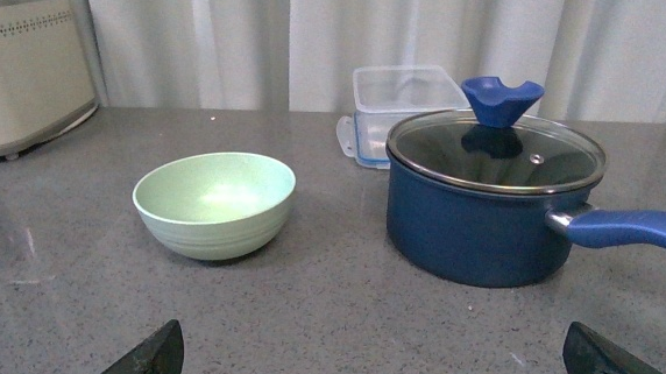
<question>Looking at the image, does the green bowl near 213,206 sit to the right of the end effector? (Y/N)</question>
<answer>N</answer>
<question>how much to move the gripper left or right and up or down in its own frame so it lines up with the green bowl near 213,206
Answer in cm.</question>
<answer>Shift 11.8 centimeters left and 13.5 centimeters down.</answer>
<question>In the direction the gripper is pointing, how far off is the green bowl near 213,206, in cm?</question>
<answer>About 32.1 centimeters along the axis.</answer>
